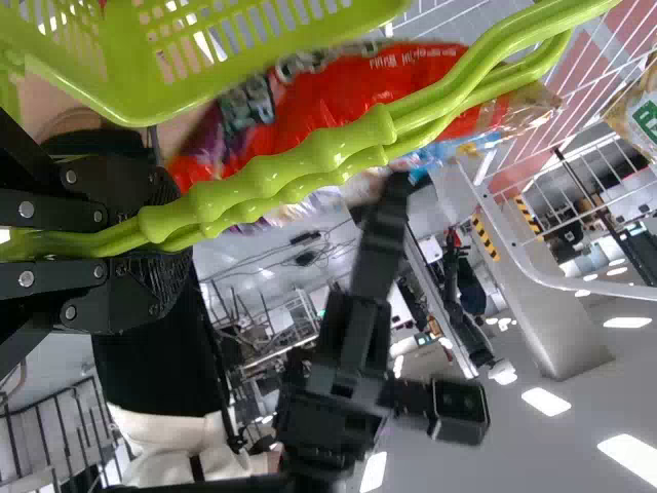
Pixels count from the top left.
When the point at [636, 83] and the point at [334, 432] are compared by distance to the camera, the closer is the point at [334, 432].
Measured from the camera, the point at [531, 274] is 502 millimeters away.
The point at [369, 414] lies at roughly 348 millimeters from the camera.
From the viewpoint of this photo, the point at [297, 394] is 370 millimeters away.
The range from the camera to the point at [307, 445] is 380 millimeters.
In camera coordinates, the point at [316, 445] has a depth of 378 millimeters.
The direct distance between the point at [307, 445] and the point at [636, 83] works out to 520 millimeters.
